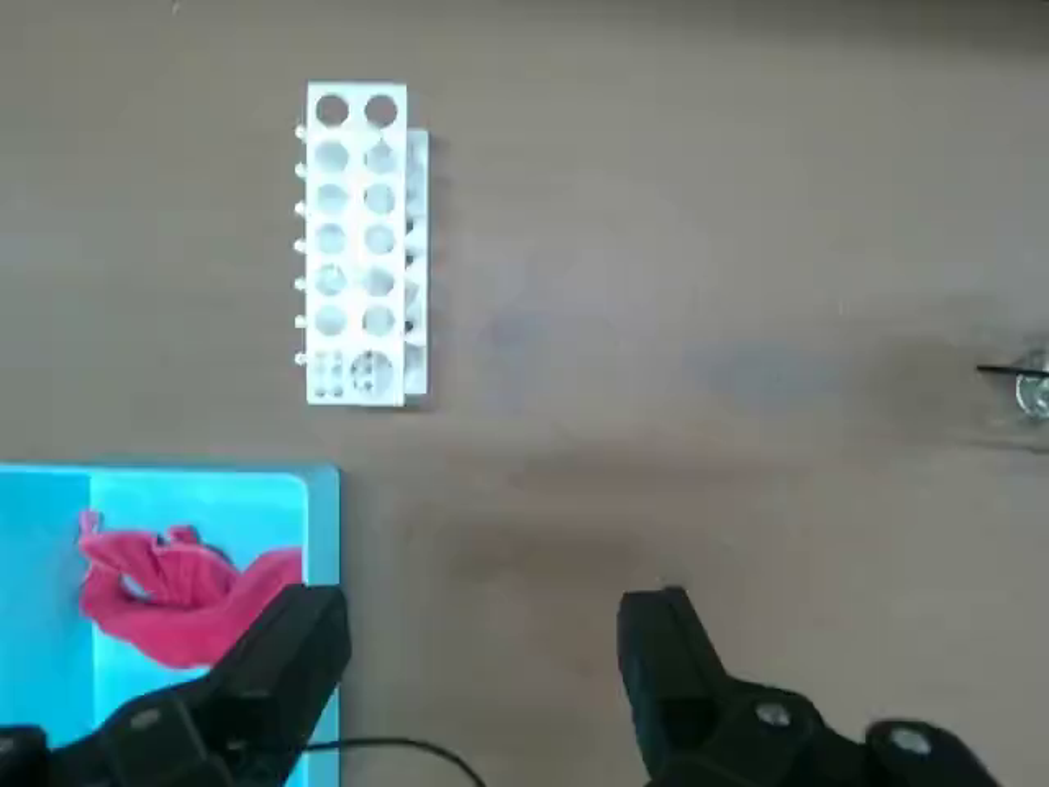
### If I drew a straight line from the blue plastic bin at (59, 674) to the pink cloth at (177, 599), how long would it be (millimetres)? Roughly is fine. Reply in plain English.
My estimate is 113 mm.

